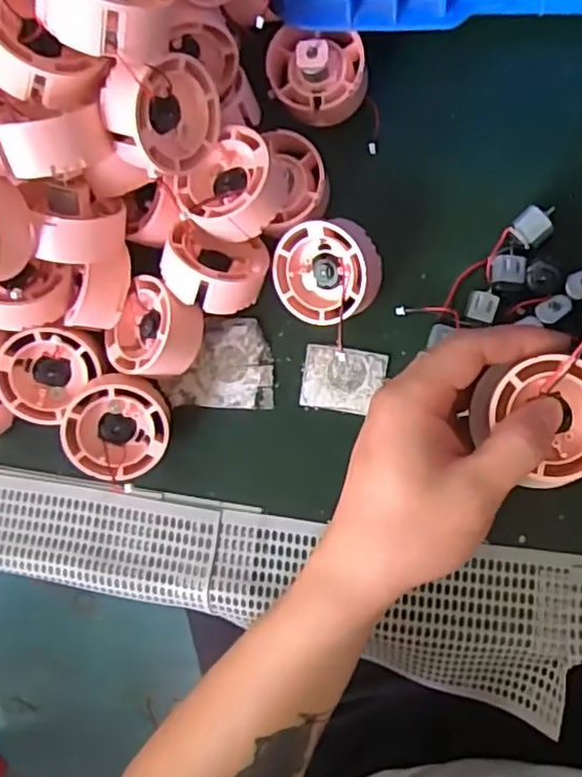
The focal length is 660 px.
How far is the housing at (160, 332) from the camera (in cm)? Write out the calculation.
Edges: (152, 275), (152, 377)
Real span ≈ 5.6 cm
Span in the image = 377 − 275 = 102 px
Distance = focal length × real span / span in the image = 660 × 5.6 / 102 = 36.2 cm
